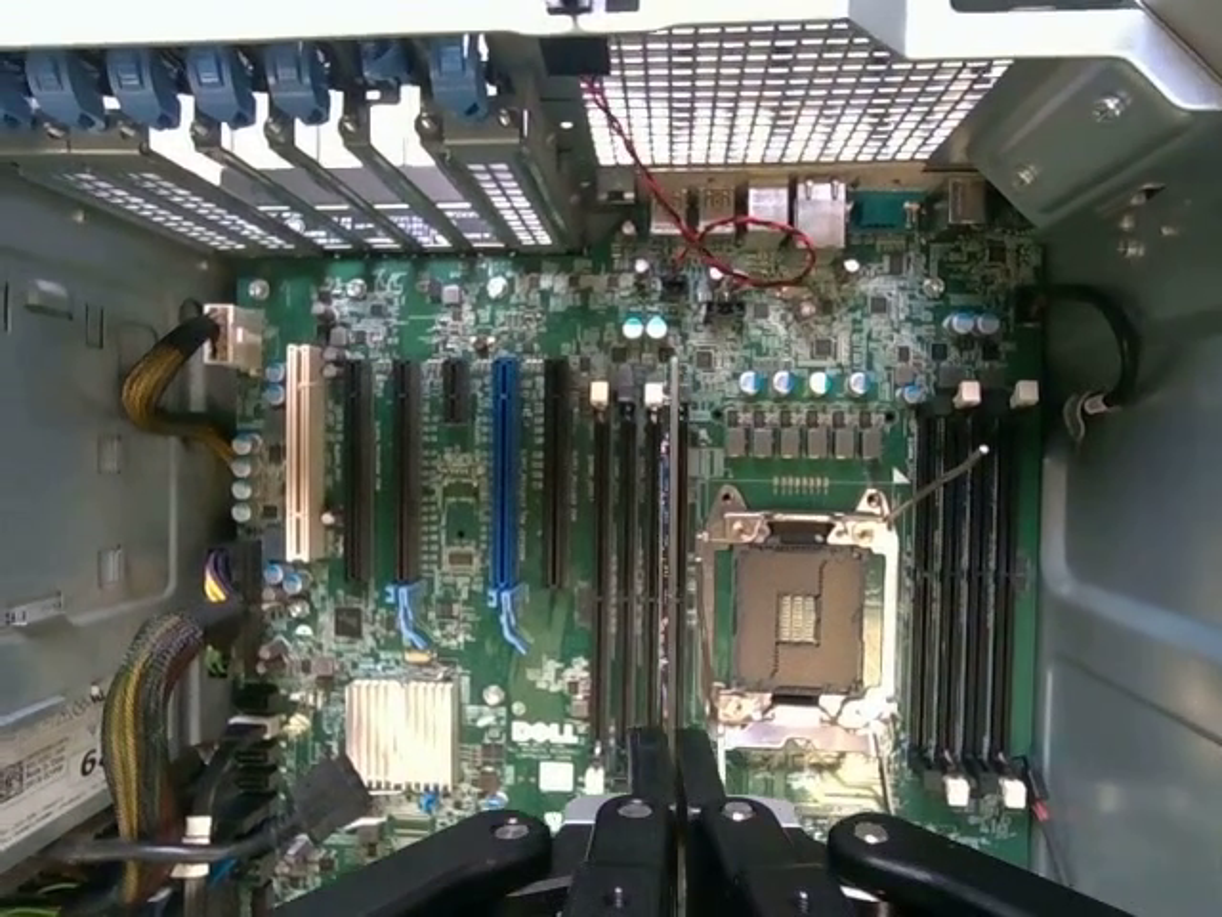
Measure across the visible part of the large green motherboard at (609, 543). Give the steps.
Actual size ≈ 30.8 cm
Edges: (266, 560), (1035, 524)
Size in the image = √((1035 - 266)² + (560 - 524)²) = 770 px
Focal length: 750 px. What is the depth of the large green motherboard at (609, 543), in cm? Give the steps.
Depth = focal length × actual size / size in the image = 750 × 30.8 / 770 = 30.0 cm
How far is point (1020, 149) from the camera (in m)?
0.21
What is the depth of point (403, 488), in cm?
29.8
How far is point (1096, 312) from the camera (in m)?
0.25
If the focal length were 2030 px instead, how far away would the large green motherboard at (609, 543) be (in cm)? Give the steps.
Depth = focal length × actual size / size in the image = 2030 × 30.8 / 770 = 81.2 cm
